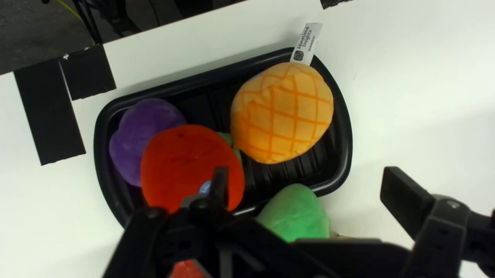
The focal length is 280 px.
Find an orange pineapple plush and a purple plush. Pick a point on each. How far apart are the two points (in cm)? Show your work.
Orange pineapple plush: pixel (282, 112), depth ≈ 22.0 cm
Purple plush: pixel (145, 127), depth ≈ 24.2 cm
Offset in the image plane ≈ 11.5 cm
Depth offset = 24.2 - 22.0 = 2.2 cm
Total distance = √(offset in the image plane² + depth offset²) = √(11.5² + 2.2²) = 11.7 cm
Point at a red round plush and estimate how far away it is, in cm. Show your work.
Location: (189, 161)
Edge pixels: (141, 170), (241, 166)
Apparent size = √((241 - 141)² + (170 - 166)²) = 100 px
Real size ≈ 7.3 cm
Distance = focal length · real size / apparent size = 280 · 7.3 / 100 = 20.4 cm
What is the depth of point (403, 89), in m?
0.312
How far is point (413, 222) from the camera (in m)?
0.127
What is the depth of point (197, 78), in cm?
28.2
